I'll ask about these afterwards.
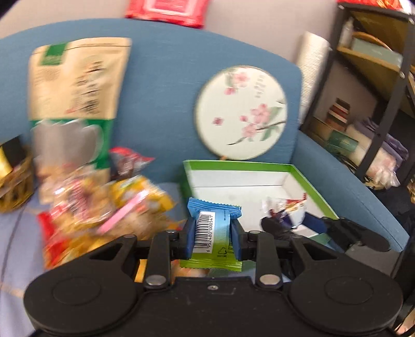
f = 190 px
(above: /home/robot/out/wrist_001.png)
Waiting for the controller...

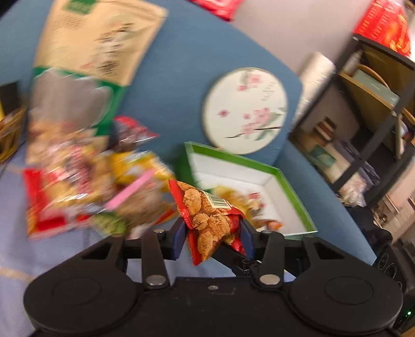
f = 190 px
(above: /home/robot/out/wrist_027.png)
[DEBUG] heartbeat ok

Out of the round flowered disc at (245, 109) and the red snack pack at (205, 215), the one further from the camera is the round flowered disc.
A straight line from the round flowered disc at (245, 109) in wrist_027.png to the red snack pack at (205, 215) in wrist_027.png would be 31 cm long.
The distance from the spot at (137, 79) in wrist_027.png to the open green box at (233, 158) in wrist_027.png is 27 cm.
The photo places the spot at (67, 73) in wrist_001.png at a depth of 21 cm.
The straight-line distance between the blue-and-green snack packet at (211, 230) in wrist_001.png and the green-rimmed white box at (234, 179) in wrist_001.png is 31 cm.
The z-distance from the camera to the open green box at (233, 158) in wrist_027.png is 44 cm.
